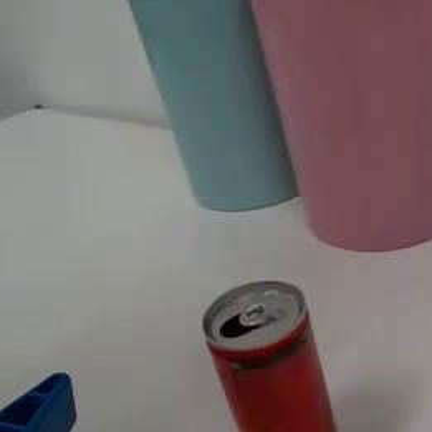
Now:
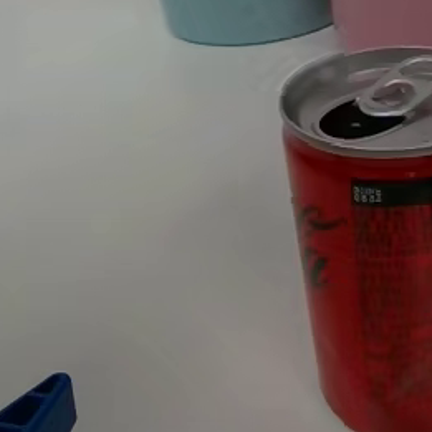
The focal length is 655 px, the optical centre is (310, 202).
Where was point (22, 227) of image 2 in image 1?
[88, 358]
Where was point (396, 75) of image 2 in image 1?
[257, 301]
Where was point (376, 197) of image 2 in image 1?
[238, 367]
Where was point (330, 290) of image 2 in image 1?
[232, 407]
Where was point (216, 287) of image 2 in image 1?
[200, 397]
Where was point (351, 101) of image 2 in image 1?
[236, 316]
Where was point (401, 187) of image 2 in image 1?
[248, 363]
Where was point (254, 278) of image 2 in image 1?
[223, 392]
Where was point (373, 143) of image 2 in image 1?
[237, 342]
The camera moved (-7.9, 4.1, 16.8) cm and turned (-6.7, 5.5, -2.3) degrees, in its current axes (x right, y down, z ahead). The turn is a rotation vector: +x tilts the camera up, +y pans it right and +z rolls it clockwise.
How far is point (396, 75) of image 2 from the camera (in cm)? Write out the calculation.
Match in image 1: (257, 301)
Lens distortion: small
With the camera's turn undone = (257, 301) rotated by (6.7, -5.5, 2.3) degrees = (191, 221)
Shift in x = 191 − 396 = -205 px
Pixels from centre = 191 − 310 = -119 px
Depth = (focal length × move right − pixels from centre × move ahead) ÷ shift = (655 × (-7.9) − (-119) × 16.8) ÷ (-205) = (-5174.5 − (-1999.2)) ÷ (-205) = -3175.3 ÷ (-205) = 15.5 cm
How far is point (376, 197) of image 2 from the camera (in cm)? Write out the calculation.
Match in image 1: (238, 367)
Lens distortion: small
With the camera's turn undone = (238, 367) rotated by (6.7, -5.5, 2.3) degrees = (171, 285)
Shift in x = 171 − 376 = -205 px
Pixels from centre = 171 − 310 = -139 px
Depth = (focal length × move right − pixels from centre × move ahead) ÷ shift = (655 × (-7.9) − (-139) × 16.8) ÷ (-205) = (-5174.5 − (-2335.2)) ÷ (-205) = -2839.3 ÷ (-205) = 13.9 cm
